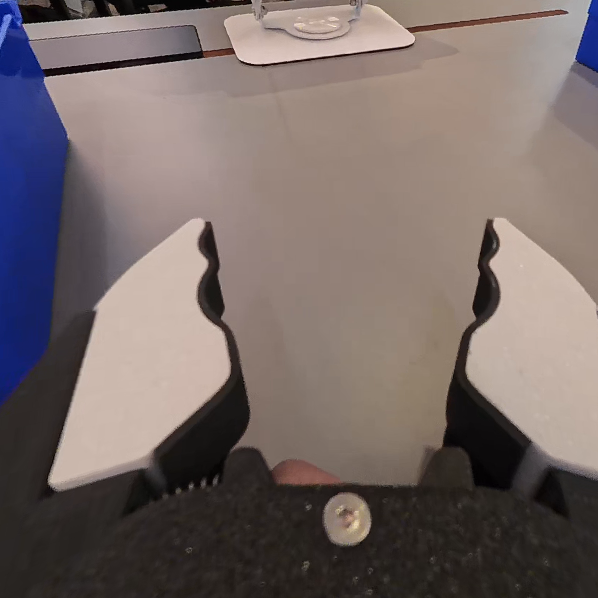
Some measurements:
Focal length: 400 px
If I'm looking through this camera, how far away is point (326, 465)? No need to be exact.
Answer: 19 centimeters.
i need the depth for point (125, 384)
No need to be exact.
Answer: 8 centimeters.
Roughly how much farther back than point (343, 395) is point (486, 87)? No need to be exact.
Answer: 17 centimeters.
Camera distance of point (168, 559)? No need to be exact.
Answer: 5 centimeters.
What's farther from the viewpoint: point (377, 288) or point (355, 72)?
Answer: Point (355, 72).
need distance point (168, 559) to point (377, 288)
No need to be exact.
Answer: 20 centimeters.
